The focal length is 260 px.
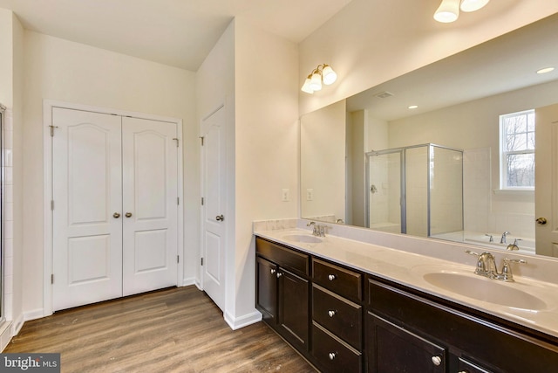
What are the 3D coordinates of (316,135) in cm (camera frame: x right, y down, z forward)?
(35, -48, 245)

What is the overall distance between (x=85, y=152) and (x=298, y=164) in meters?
2.19

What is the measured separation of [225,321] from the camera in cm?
234

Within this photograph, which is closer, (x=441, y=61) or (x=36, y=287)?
(x=441, y=61)

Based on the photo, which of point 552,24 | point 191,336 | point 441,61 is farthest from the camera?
point 191,336

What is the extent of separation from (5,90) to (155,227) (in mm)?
1746

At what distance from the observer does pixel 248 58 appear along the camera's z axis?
2283mm

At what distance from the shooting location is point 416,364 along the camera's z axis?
1.08 meters

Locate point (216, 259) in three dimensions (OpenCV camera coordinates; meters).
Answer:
(-0.64, 0.75, 2.64)

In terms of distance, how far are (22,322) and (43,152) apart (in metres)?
1.54

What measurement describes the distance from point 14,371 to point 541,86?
3.36 m

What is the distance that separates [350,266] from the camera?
1.38 m

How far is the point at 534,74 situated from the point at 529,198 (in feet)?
1.92

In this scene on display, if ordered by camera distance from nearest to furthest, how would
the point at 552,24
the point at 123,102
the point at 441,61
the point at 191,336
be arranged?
the point at 552,24 → the point at 441,61 → the point at 191,336 → the point at 123,102

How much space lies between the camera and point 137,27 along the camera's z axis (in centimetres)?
234

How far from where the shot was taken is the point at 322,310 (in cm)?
158

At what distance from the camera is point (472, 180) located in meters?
1.41

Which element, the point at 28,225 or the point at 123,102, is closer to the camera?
the point at 28,225

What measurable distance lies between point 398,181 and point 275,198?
1.08m

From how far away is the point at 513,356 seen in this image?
0.81m

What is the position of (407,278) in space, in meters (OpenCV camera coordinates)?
(0.57, 0.41, 1.14)

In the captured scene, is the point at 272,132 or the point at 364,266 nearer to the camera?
the point at 364,266

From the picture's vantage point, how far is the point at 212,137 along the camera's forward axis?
109 inches
